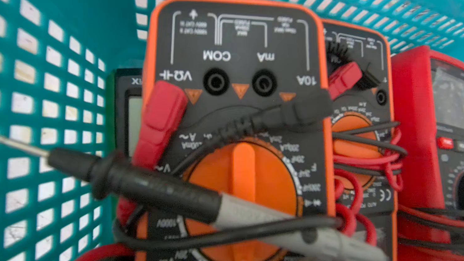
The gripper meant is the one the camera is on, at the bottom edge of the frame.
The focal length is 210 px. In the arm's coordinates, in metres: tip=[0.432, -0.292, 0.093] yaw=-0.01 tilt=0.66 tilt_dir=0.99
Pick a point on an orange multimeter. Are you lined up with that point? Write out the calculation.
Orange multimeter: at (236, 141)
Spot straight below the gripper: (233, 248)
Gap right in the image: about -0.007 m
Gap up in the image: about 0.045 m
Image right, in the arm's axes = (cos(yaw), sin(yaw)) = (cos(-0.01), sin(-0.01)) = (1.000, -0.010)
Image up, in the arm's axes = (-sin(yaw), cos(yaw)) = (0.010, 1.000)
Move = gap right * image right + gap up * image up = -0.007 * (1.000, -0.010) + 0.045 * (0.010, 1.000) = (-0.007, 0.045) m
Goal = tip + move = (0.432, -0.292) + (-0.007, 0.045) = (0.425, -0.247) m
Distance to move = sqrt((-0.007)^2 + 0.045^2) = 0.046 m
Lined up (within 0.02 m)? 0.046 >= 0.02, so no
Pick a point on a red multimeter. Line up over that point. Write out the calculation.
Red multimeter: at (442, 158)
Spot straight below the gripper: (233, 248)
Gap right in the image: about 0.140 m
Gap up in the image: about 0.035 m
Image right, in the arm's axes = (cos(yaw), sin(yaw)) = (cos(-0.01), sin(-0.01)) = (1.000, -0.010)
Image up, in the arm's axes = (-sin(yaw), cos(yaw)) = (0.010, 1.000)
Move = gap right * image right + gap up * image up = 0.140 * (1.000, -0.010) + 0.035 * (0.010, 1.000) = (0.140, 0.034) m
Goal = tip + move = (0.432, -0.292) + (0.140, 0.034) = (0.572, -0.258) m
Distance to move = sqrt(0.140^2 + 0.034^2) = 0.144 m
Lined up already (within 0.02 m)? 0.144 >= 0.02, so no
